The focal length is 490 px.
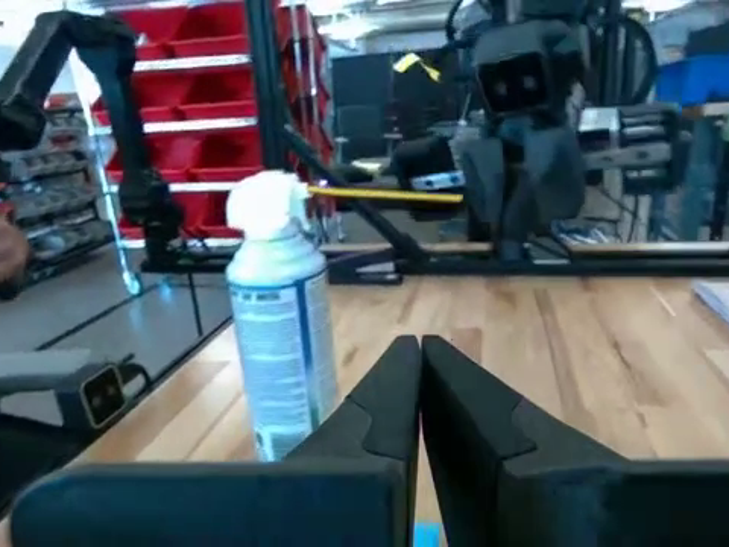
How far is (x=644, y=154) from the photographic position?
28.9cm

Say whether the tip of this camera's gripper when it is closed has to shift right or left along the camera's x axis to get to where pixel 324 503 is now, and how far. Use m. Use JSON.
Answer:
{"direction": "left", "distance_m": 0.016}

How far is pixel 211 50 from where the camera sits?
10.702 ft

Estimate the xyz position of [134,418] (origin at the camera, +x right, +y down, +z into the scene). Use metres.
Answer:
(-0.210, 0.133, 0.453)

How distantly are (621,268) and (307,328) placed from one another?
1.990ft

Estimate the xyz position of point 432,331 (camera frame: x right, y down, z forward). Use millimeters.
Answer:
(82, 71, 591)

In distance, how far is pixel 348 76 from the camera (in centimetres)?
392.3

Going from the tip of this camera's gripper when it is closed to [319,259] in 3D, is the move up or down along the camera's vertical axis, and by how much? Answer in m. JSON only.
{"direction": "up", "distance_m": 0.028}

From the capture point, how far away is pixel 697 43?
2962 mm

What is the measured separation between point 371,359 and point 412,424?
47.4 cm

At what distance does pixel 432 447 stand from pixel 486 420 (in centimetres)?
2.7

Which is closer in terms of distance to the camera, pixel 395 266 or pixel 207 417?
pixel 207 417

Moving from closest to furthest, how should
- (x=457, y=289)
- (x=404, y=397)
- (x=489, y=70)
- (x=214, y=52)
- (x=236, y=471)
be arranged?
(x=236, y=471) < (x=404, y=397) < (x=489, y=70) < (x=457, y=289) < (x=214, y=52)

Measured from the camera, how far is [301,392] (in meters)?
0.327

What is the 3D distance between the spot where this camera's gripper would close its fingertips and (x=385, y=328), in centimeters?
50.4

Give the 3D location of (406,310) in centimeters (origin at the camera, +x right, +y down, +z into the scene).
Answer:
(5.7, 5.0, 66.0)

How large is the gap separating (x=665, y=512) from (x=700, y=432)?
0.437 metres

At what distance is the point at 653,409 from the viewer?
41.1cm

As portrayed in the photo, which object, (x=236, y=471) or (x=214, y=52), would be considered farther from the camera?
(x=214, y=52)

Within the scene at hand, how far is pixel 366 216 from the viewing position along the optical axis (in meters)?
0.793

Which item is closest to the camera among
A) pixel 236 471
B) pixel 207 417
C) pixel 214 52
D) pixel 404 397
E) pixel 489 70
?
pixel 236 471

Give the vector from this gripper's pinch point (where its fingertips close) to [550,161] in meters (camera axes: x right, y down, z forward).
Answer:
(0.100, -0.087, 0.187)

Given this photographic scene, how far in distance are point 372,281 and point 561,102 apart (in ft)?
1.602

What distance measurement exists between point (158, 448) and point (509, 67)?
39.1 centimetres

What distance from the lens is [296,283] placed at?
0.993 ft

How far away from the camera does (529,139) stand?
12.59 inches

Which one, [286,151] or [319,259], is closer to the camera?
[319,259]
